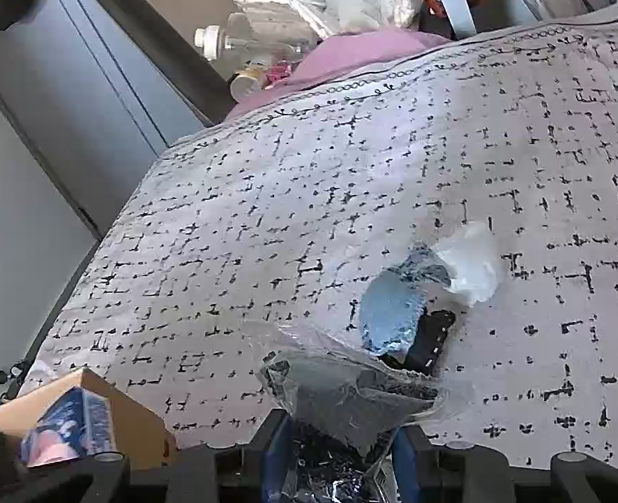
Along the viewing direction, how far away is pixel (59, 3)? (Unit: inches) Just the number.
47.4
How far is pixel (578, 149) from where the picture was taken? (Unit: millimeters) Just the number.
370
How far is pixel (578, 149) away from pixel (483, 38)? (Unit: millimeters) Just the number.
299
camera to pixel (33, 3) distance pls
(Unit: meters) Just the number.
1.196
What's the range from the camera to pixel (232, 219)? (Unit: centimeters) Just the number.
55.2
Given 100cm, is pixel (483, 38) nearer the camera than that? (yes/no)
yes
